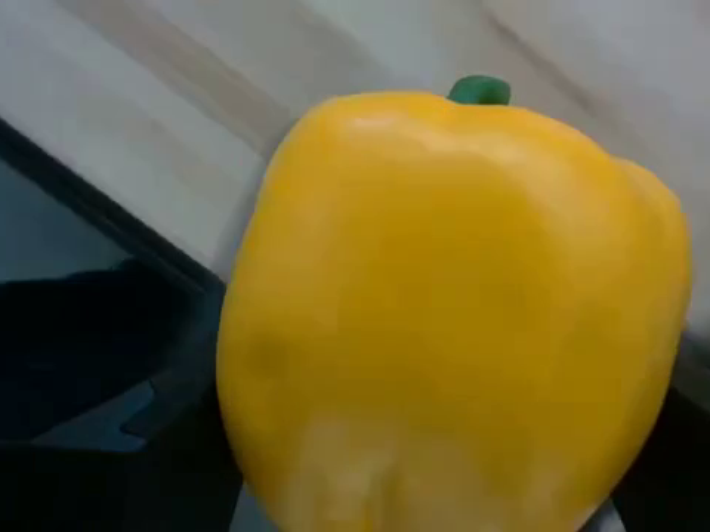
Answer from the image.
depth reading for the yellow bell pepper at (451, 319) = 6.2 cm.
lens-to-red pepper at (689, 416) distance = Red pepper not found.
